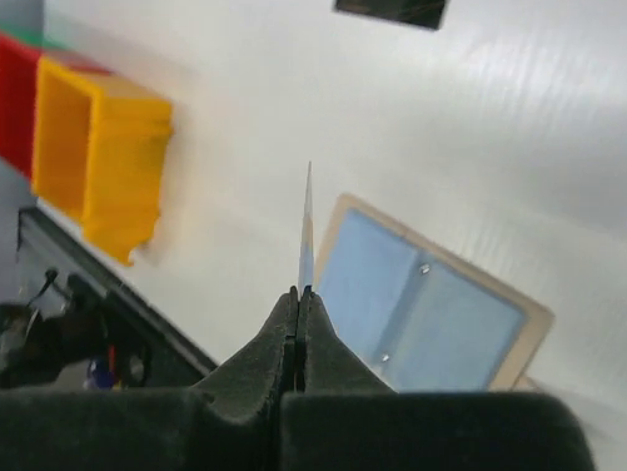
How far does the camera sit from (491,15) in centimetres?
26.8

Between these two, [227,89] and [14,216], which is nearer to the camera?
[227,89]

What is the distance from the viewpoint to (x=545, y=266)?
26.4cm

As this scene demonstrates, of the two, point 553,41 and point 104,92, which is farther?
point 104,92

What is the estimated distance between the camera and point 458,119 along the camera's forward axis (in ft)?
0.94

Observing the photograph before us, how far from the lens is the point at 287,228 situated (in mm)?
392

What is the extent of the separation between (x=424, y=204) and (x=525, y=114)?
7.8 cm

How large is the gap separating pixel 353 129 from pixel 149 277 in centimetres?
31.3

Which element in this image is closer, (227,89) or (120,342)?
(227,89)

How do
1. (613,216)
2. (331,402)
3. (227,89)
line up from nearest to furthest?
1. (331,402)
2. (613,216)
3. (227,89)

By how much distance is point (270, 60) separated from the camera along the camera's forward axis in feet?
1.25

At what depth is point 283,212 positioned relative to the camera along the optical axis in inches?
15.42

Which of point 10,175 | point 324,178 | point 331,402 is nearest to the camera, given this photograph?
point 331,402

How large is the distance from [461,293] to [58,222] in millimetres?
612

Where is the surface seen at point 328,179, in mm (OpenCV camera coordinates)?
(11, -40, 357)

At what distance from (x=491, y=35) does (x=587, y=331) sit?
168 millimetres

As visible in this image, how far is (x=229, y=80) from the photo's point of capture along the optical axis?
16.35 inches

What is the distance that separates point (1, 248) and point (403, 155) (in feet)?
2.38

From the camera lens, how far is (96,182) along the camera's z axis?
44.2 cm

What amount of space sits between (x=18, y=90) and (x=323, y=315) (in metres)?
0.59

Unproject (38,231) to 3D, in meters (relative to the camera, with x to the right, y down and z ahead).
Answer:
(-0.414, -0.007, 0.742)

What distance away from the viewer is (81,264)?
0.65 metres

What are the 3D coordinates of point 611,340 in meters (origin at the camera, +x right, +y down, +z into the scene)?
(0.153, 0.054, 0.247)
